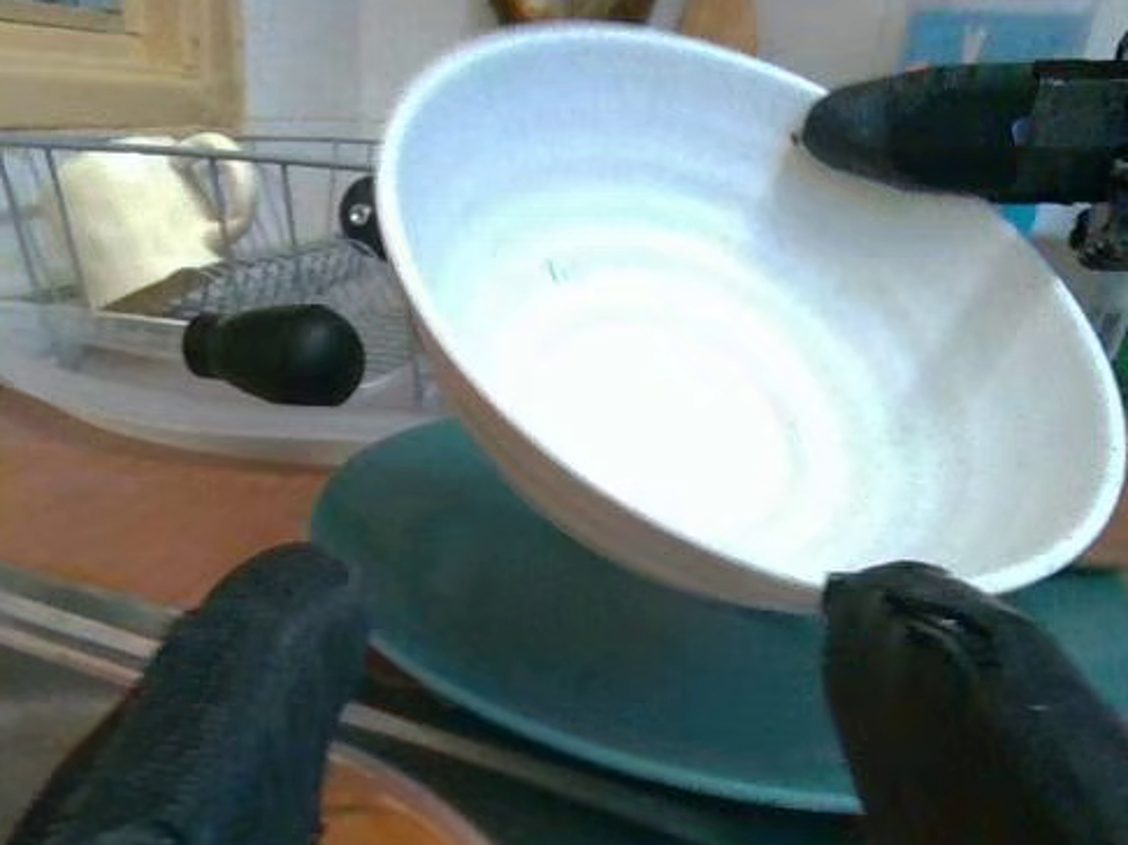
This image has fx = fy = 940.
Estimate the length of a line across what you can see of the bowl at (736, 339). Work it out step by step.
True span ≈ 15.7 cm
Opposite edges: (400, 105), (1060, 566)
Span in the image = √((1060 − 400)² + (566 − 105)²) = 805 px
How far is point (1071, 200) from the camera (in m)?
0.227
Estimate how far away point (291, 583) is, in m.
0.087
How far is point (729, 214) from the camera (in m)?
0.259
